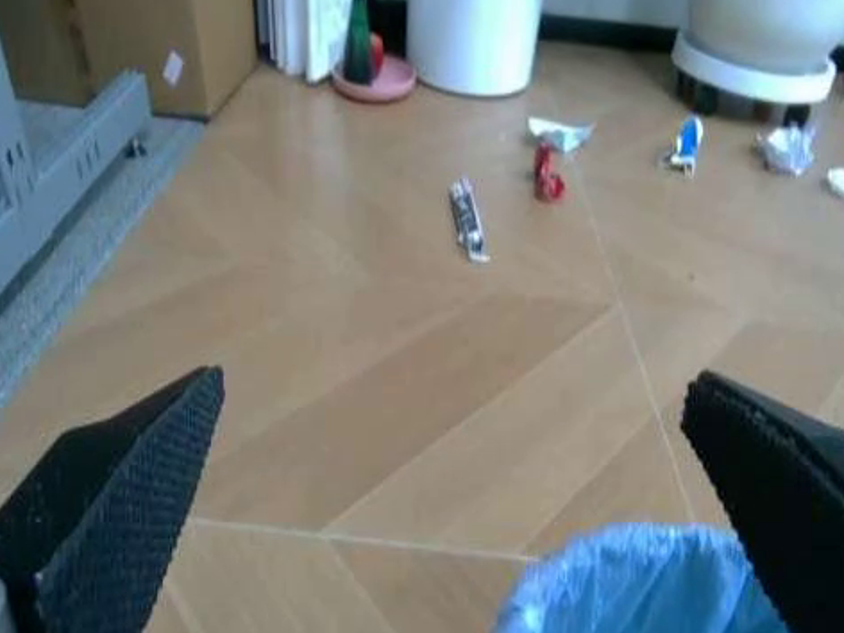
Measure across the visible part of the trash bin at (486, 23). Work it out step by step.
Actual size ≈ 32.0 cm
Endpoints: (408, 23), (537, 23)
Size in pixels = 537 - 408 = 129 px
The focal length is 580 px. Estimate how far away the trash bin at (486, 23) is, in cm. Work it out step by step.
Distance = focal length · actual size / size in pixels = 580 · 32.0 / 129 = 143.9 cm
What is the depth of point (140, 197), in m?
0.999
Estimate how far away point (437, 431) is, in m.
0.686
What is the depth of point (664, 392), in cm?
76.1
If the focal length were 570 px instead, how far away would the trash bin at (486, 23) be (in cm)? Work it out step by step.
Distance = focal length · actual size / size in pixels = 570 · 32.0 / 129 = 141.4 cm
